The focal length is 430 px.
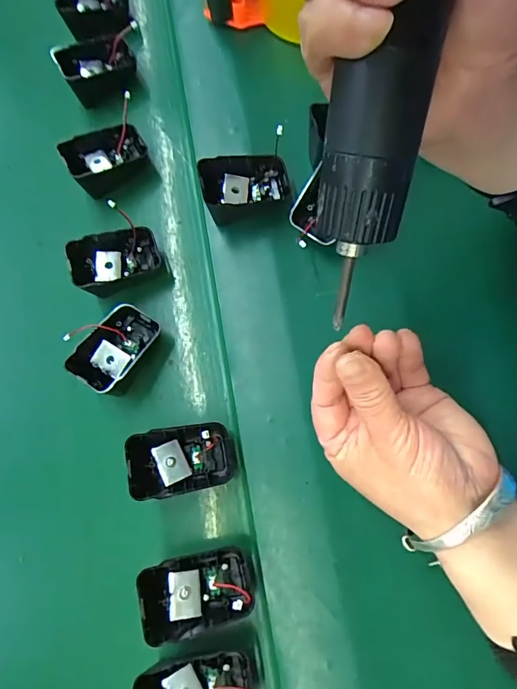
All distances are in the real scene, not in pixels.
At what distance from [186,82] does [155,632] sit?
0.447 metres

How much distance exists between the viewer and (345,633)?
0.273 metres

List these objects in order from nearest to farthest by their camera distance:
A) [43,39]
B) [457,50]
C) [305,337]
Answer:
[457,50], [305,337], [43,39]

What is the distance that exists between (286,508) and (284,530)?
0.014 m

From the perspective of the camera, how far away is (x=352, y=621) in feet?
0.904

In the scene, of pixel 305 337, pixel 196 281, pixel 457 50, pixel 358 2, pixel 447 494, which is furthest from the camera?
pixel 196 281

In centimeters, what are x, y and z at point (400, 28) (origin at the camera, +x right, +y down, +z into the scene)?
(4.3, -9.5, 12.9)

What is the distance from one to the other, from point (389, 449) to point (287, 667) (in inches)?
6.89

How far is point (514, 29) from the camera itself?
14.0 centimetres

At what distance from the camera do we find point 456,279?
324 mm

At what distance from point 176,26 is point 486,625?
0.534 m

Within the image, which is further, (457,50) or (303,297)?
(303,297)

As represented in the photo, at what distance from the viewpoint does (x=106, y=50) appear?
0.403m

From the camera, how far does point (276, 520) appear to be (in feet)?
0.961

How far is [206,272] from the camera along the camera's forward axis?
1.175ft

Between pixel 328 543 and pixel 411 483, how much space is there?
11.4cm

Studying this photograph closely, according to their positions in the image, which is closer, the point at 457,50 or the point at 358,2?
the point at 358,2

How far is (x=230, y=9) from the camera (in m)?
0.386

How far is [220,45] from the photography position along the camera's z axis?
0.402 meters

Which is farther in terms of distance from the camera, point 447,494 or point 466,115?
point 447,494

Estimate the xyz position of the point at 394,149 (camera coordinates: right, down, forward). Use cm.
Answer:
(4.7, -6.7, 14.9)

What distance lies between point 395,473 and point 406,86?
160mm

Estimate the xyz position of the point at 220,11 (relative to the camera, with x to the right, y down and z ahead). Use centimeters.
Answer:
(-3.5, -30.4, 39.1)
